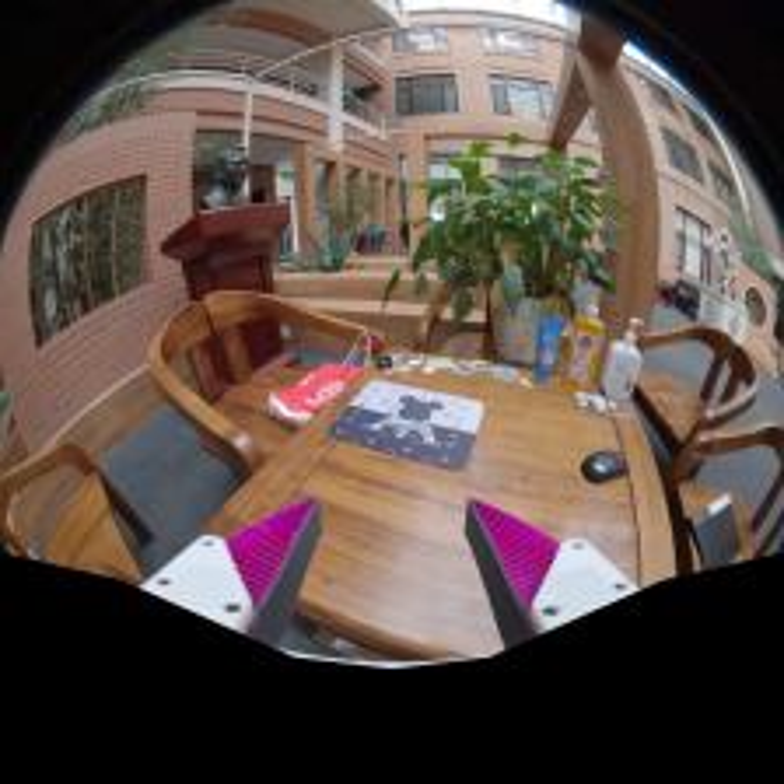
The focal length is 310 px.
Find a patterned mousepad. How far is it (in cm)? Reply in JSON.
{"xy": [411, 425], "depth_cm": 55.2}
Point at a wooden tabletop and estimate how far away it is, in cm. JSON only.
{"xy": [421, 526], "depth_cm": 36.9}
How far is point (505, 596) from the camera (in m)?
0.08
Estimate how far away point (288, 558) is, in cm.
10.0
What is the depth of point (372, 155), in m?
5.95
